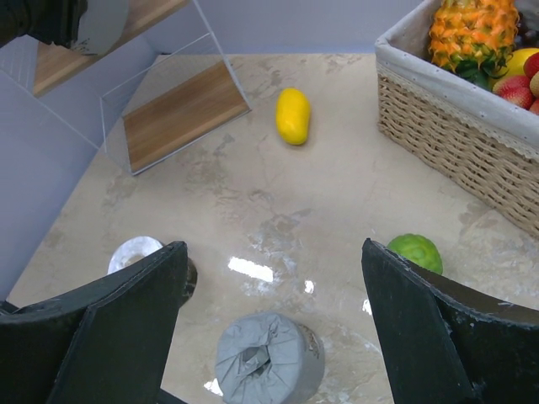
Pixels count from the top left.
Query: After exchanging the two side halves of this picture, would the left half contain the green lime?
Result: yes
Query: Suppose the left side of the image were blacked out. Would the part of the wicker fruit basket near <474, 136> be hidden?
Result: no
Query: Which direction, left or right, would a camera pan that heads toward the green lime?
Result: right
